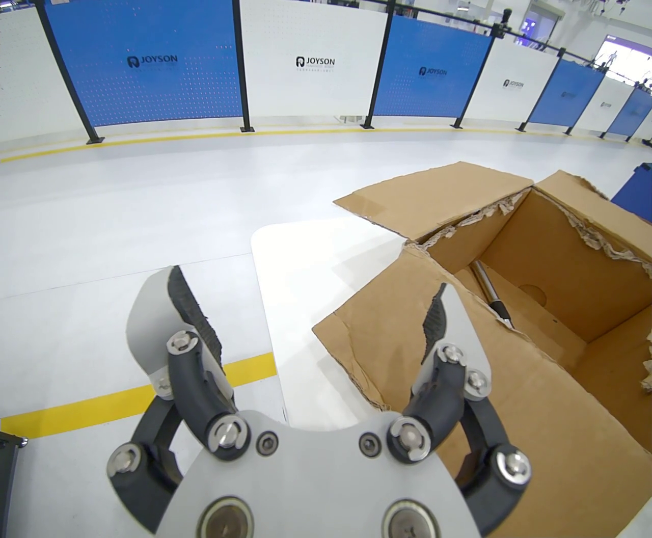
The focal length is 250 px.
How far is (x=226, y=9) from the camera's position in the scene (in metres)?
1.718

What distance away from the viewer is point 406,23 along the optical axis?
2.210m

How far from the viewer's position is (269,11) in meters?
1.818

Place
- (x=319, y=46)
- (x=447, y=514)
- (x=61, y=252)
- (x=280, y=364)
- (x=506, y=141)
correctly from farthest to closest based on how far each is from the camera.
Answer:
(x=506, y=141) → (x=319, y=46) → (x=61, y=252) → (x=280, y=364) → (x=447, y=514)

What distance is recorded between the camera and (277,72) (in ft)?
7.098

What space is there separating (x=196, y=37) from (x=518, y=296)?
2.694 meters

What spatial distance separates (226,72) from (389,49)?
1627mm

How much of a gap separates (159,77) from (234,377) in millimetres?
2454

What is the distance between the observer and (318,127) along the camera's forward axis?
105.93 inches

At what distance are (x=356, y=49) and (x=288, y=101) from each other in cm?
80.6

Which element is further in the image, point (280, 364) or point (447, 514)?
point (280, 364)

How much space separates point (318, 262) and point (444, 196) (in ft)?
0.691

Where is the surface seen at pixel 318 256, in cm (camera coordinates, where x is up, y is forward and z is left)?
(3.3, 42.9, -0.4)

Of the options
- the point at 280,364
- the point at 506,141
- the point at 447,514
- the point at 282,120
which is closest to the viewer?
the point at 447,514

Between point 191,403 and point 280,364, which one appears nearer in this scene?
point 191,403

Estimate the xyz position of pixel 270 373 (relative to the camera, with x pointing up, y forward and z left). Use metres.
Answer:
(-0.376, 0.926, 0.175)

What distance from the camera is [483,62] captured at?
8.973ft

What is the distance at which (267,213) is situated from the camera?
5.202 ft

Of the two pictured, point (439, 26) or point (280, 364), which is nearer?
point (280, 364)

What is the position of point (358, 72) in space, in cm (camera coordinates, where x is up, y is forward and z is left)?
(205.2, 238.6, -42.3)

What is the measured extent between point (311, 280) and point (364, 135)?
9.302ft

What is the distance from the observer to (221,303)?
3.648 ft

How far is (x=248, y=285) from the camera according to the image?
1197 millimetres
